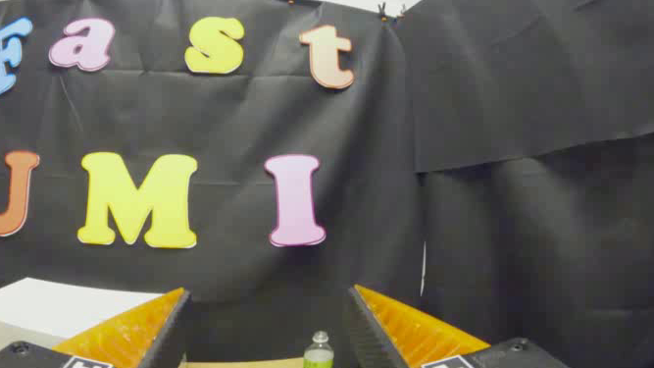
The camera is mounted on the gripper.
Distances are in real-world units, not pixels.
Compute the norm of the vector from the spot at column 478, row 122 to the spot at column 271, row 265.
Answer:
about 73.8 cm
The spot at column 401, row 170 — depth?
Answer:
about 102.8 cm
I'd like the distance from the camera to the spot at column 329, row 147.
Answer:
about 92.6 cm
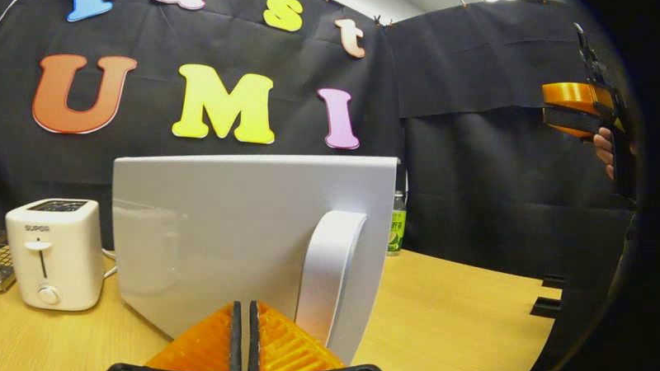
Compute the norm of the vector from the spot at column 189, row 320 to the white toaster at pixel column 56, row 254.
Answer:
about 20.2 cm
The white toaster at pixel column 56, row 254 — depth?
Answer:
about 17.2 cm
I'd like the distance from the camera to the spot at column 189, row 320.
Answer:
about 17.6 cm
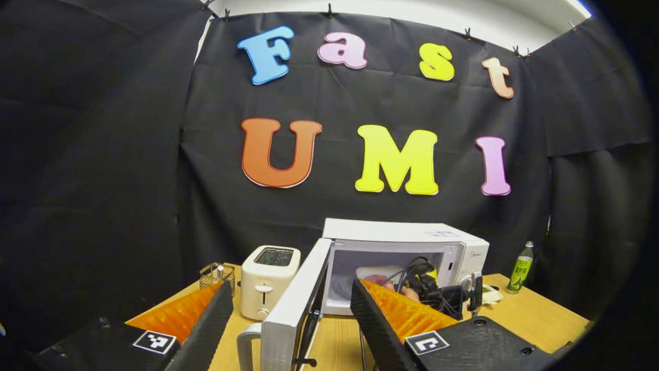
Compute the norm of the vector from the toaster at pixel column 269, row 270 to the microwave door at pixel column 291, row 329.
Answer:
about 31.1 cm
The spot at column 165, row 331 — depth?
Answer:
about 7.0 cm
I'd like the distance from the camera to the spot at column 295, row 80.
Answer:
about 89.2 cm
